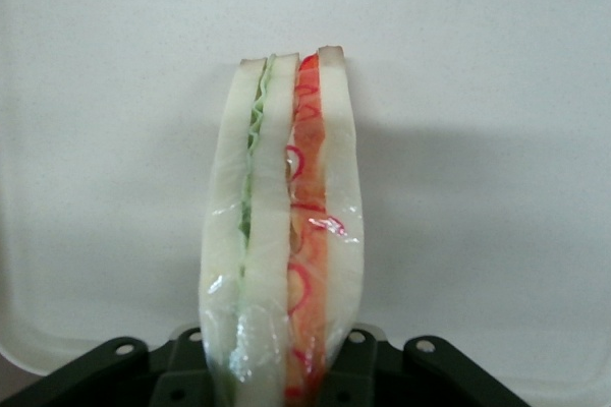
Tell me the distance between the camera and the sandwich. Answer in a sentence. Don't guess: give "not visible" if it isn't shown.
From where the picture was taken, the sandwich is about 10.9 cm away.
